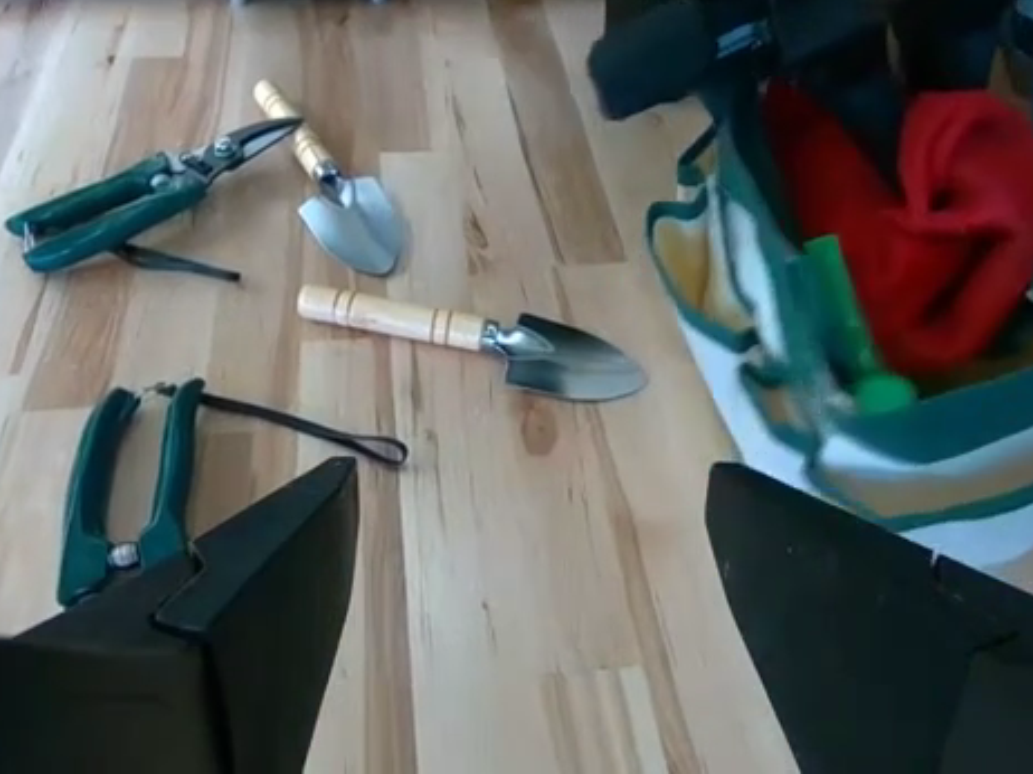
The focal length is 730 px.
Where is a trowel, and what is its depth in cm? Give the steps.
Position in the image: (564, 363)
Endpoints: (310, 286), (642, 386)
Apparent span = sqrt((642 - 310)**2 + (386 - 286)**2) = 347 px
Physical span ~ 17.3 cm
Distance from the camera = focal length * physical span / apparent span = 730 * 17.3 / 347 = 36.4 cm
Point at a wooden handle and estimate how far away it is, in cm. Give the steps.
Position in the image: (345, 307)
Endpoints: (297, 299), (482, 334)
Apparent span = sqrt((482 - 297)**2 + (334 - 299)**2) = 188 px
Physical span ~ 9.4 cm
Distance from the camera = focal length * physical span / apparent span = 730 * 9.4 / 188 = 36.5 cm
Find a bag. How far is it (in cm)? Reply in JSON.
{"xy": [967, 468], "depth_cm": 22.7}
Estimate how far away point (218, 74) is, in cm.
49.9
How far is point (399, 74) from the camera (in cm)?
50.6
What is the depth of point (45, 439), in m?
0.325
